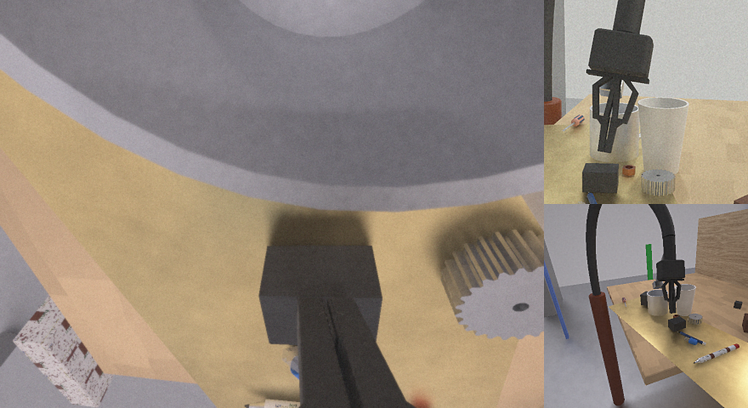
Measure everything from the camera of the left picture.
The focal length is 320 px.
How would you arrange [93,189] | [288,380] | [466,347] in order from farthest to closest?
[288,380]
[466,347]
[93,189]

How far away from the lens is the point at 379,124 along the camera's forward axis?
0.04m

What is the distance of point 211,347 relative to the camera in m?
0.22

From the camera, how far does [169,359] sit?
0.24 metres

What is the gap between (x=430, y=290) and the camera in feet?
0.52

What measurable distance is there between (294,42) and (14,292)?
93.54 inches

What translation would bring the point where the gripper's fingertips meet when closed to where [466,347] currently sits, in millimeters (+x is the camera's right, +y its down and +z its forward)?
(96, 47, 78)

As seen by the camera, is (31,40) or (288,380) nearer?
(31,40)

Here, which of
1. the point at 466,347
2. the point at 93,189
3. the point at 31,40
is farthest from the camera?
the point at 466,347

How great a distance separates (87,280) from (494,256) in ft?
0.69

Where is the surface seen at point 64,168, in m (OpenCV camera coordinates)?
(-0.090, -0.015, 0.138)

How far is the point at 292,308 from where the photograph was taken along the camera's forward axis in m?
0.13

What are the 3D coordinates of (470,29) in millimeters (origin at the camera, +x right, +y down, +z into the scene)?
(35, -31, 56)

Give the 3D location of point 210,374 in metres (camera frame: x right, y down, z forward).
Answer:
(-0.047, 0.131, 0.244)

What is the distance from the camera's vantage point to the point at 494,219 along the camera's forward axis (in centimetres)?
13.0

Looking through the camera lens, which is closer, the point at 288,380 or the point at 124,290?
the point at 124,290

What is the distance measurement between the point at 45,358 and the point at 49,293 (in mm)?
1188

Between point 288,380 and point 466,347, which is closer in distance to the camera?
point 466,347

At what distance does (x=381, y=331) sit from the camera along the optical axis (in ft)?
0.61

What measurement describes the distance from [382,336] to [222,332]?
100 millimetres

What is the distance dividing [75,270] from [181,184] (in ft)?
0.33

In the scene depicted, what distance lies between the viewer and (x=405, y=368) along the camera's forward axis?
0.21m

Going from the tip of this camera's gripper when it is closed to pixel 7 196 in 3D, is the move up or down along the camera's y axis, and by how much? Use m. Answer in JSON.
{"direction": "up", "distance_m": 0.041}

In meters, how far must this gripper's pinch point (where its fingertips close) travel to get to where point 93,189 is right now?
0.11

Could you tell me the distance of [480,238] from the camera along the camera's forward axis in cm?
13.5

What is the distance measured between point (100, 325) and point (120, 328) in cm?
1.4

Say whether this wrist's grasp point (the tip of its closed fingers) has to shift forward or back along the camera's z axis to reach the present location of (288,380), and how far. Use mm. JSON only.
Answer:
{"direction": "forward", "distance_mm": 128}
